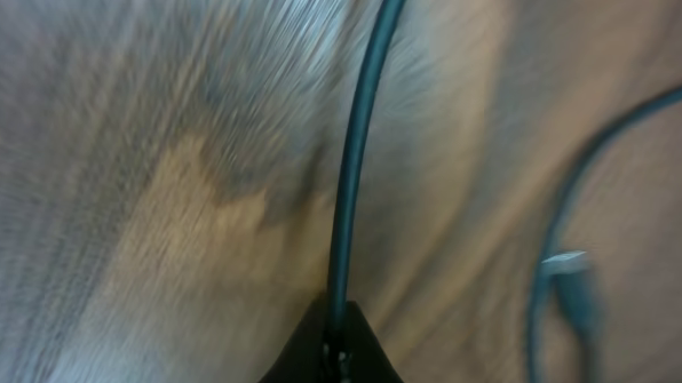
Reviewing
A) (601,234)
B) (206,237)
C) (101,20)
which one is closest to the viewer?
(101,20)

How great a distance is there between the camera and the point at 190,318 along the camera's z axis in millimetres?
100

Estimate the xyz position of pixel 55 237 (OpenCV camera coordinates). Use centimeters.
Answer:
(-6.6, 1.1, 8.4)

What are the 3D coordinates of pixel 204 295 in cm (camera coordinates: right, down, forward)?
(-3.7, 2.8, 9.9)

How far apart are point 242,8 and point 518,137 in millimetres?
77

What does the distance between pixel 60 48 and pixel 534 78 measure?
0.364ft

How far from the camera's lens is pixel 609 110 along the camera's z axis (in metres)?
0.11

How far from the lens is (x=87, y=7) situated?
0.07m

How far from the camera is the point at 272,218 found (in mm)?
94

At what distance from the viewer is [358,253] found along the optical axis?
97 mm

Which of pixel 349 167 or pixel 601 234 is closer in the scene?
pixel 349 167

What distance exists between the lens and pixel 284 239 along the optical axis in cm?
9.6

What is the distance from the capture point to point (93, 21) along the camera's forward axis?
74 mm

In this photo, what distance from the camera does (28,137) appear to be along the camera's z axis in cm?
7.7

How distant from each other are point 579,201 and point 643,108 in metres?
0.03

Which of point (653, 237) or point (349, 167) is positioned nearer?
point (349, 167)

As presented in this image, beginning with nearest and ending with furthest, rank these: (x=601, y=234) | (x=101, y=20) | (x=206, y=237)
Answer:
(x=101, y=20) → (x=206, y=237) → (x=601, y=234)

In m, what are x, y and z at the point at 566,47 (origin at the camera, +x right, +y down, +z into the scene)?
(0.060, -0.038, 0.098)

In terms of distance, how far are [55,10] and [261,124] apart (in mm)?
46

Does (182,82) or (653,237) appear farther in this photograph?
(653,237)

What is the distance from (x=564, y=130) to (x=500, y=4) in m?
0.04

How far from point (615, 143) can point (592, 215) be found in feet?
0.07

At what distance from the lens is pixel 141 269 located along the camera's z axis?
3.64 inches
